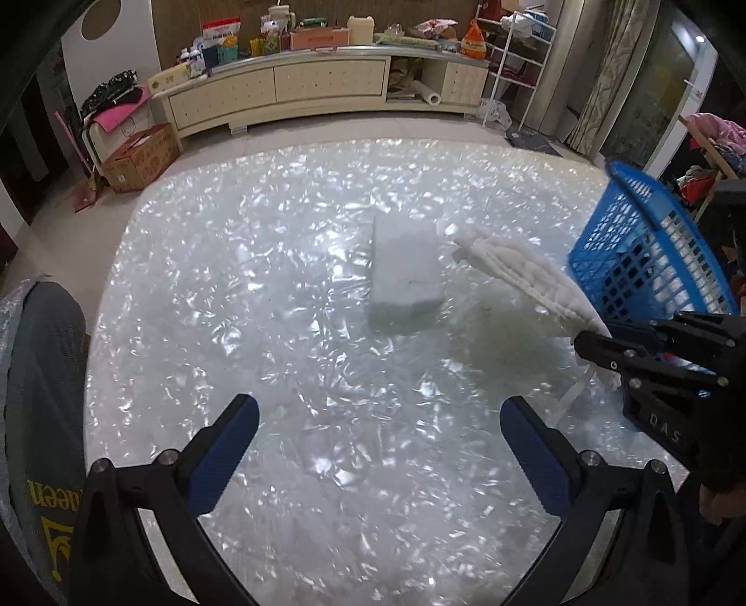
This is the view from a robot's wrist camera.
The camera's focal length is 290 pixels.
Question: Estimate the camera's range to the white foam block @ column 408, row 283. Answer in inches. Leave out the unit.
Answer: 8.6

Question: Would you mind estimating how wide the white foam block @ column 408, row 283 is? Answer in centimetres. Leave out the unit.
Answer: 5.6

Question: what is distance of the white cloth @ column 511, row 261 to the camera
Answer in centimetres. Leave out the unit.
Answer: 18.8

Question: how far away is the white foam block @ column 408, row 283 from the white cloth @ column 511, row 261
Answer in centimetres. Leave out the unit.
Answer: 8.0

